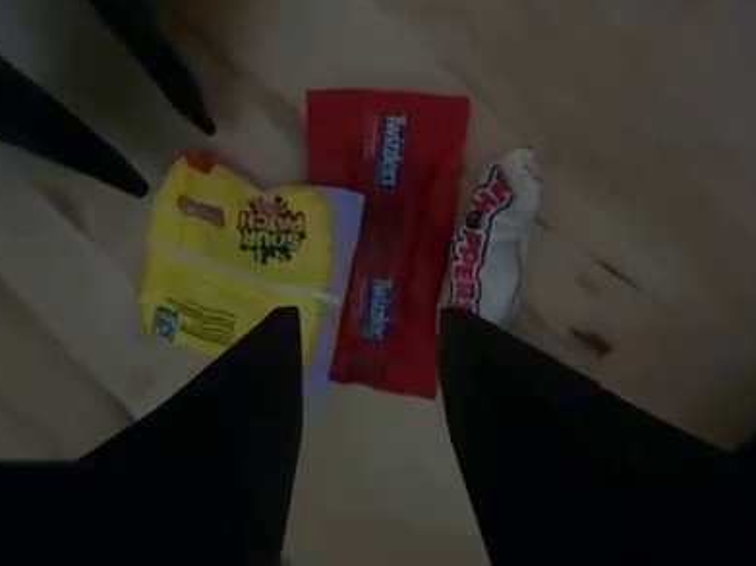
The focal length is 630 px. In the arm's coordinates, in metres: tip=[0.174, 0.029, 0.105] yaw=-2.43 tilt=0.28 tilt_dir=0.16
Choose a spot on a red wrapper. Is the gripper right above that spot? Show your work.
Red wrapper: pixel (385, 138)
Going straight down, the gripper lands at: (425, 210)
Offset right in the image ≈ -0.015 m
Offset up in the image ≈ 0.024 m
Image right, in the arm's axes = (cos(yaw), sin(yaw)) = (cos(-2.43), sin(-2.43)) = (-0.757, -0.653)
Image up, in the arm's axes = (-sin(yaw), cos(yaw)) = (0.653, -0.757)
Move = offset right × image right + offset up × image up = -0.015 × (-0.757, -0.653) + 0.024 × (0.653, -0.757) = (0.027, -0.008) m
Goal = tip + move = (0.174, 0.029) + (0.027, -0.008) = (0.201, 0.021) m
Distance to move = √(0.027² + (-0.008)²) = 0.028 m
Lined up (within 0.02 m)? 0.028 ≥ 0.02, so no
